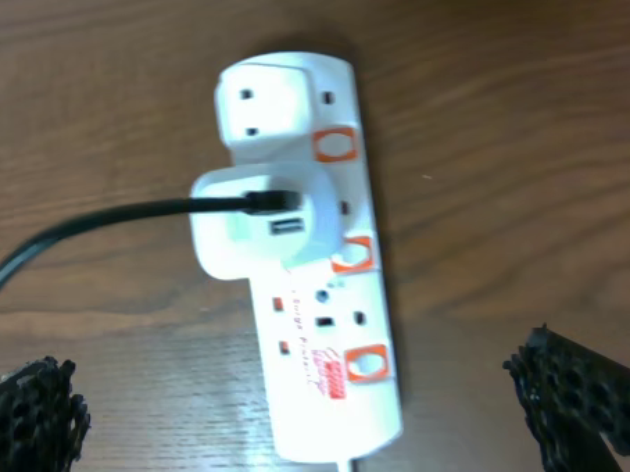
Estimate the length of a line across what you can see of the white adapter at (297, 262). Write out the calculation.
True size ≈ 8.1 cm
Opposite edges: (212, 275), (377, 251)
Size in pixels = sqrt((377 - 212)^2 + (275 - 251)^2) = 167 px
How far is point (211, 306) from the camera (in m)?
0.264
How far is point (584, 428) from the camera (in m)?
0.076
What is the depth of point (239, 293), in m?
0.261
